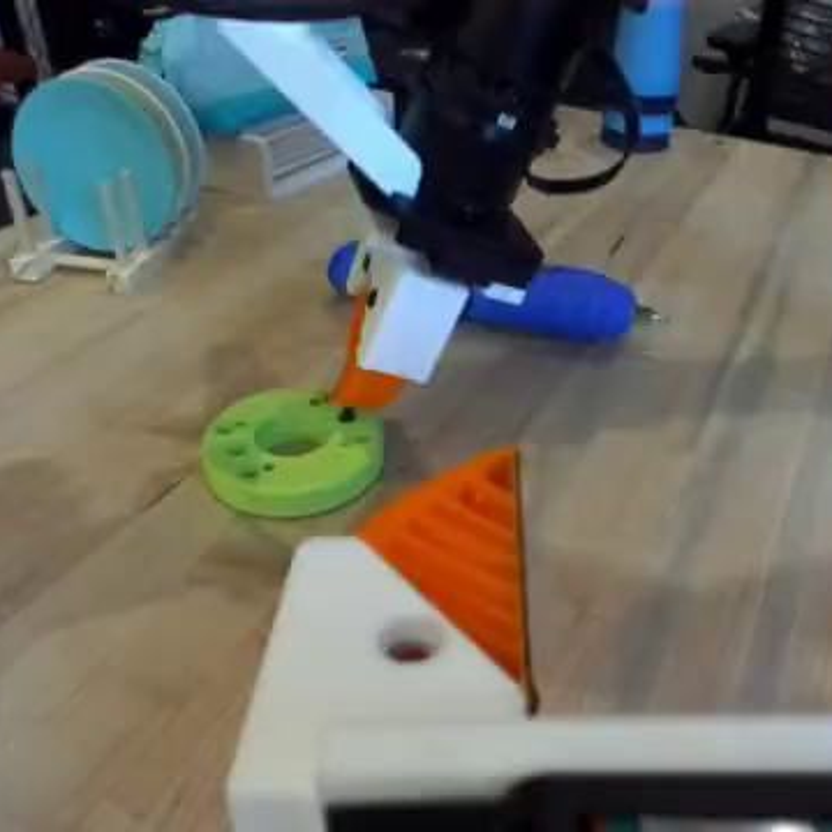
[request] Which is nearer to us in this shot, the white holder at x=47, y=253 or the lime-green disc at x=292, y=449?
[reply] The lime-green disc
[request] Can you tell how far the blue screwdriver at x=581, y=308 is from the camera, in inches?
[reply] 20.9 inches
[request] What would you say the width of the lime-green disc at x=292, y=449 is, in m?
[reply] 0.087 meters
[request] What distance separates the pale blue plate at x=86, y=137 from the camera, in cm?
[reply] 57.2 centimeters
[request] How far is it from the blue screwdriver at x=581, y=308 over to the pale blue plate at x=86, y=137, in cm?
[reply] 35.7 centimeters
